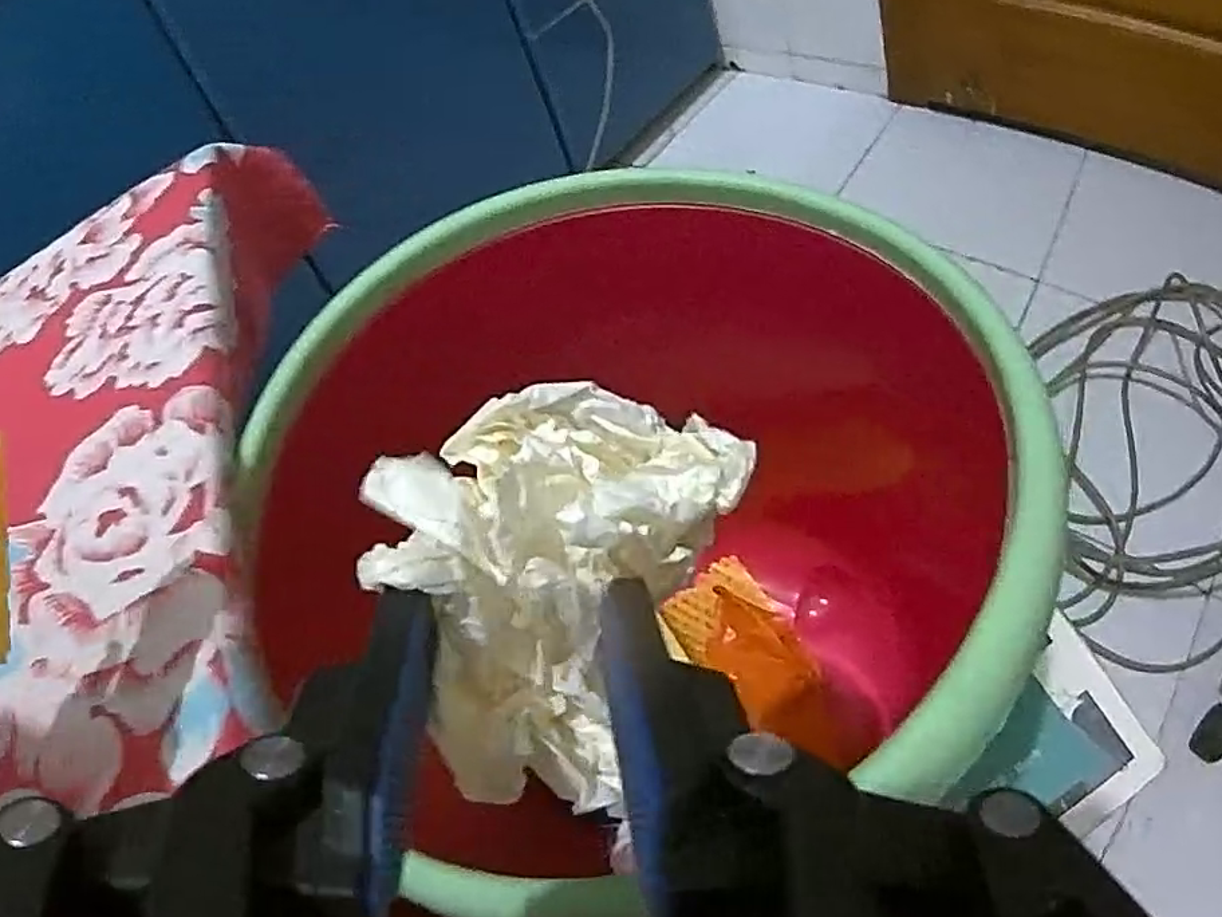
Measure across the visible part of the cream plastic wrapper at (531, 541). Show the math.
Actual size ≈ 6.8 cm
Opposite edges: (446, 762), (593, 384)
Size in the image = √((593 - 446)² + (762 - 384)²) = 406 px
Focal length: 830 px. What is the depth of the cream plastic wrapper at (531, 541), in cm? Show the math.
Distance = focal length × actual size / size in the image = 830 × 6.8 / 406 = 13.9 cm
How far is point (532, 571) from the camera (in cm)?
12.2
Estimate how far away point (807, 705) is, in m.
0.329
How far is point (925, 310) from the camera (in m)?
0.223
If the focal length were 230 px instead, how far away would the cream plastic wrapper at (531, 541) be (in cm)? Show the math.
Distance = focal length × actual size / size in the image = 230 × 6.8 / 406 = 3.9 cm
